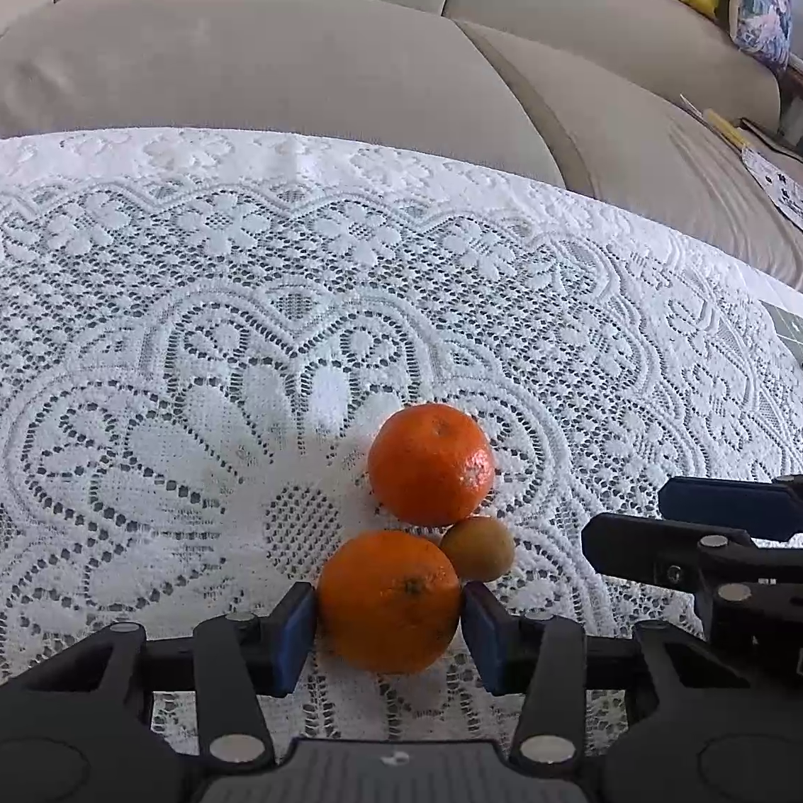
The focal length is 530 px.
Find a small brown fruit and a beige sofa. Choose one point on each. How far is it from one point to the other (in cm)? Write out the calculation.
Small brown fruit: at (478, 549), depth ≈ 17.8 cm
Beige sofa: at (250, 74), depth ≈ 35.7 cm
Offset across the image ≈ 40.5 cm
Depth offset = 35.7 - 17.8 = 17.9 cm
Total distance = sqrt(offset across the image^2 + depth offset^2) = sqrt(40.5^2 + 17.9^2) = 44.3 cm
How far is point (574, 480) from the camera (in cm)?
22.8
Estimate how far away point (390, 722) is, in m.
0.159
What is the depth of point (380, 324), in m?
0.240
